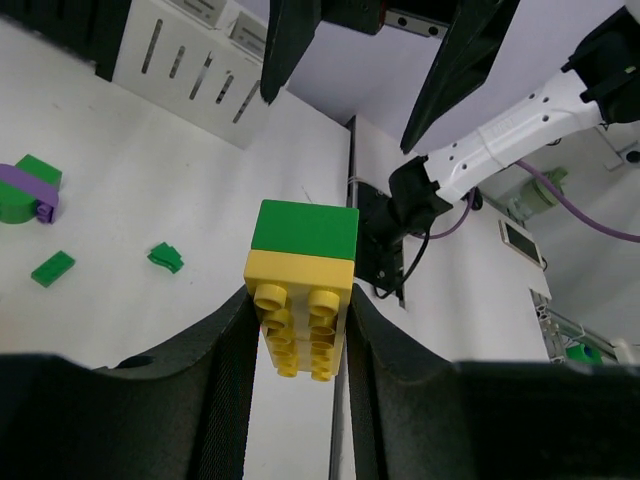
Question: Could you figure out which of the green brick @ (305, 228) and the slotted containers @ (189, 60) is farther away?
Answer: slotted containers

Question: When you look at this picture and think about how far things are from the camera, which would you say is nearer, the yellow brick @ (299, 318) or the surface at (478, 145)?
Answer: yellow brick @ (299, 318)

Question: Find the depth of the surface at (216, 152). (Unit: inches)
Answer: 21.1

